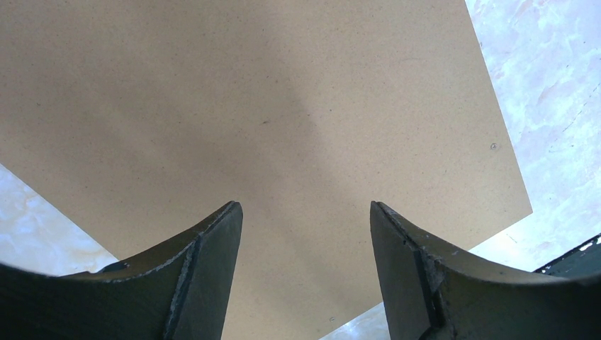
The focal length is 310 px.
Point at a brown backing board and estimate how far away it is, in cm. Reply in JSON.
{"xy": [303, 108], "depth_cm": 21.0}
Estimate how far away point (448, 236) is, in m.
0.272
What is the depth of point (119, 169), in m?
0.206
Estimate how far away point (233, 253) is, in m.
0.132
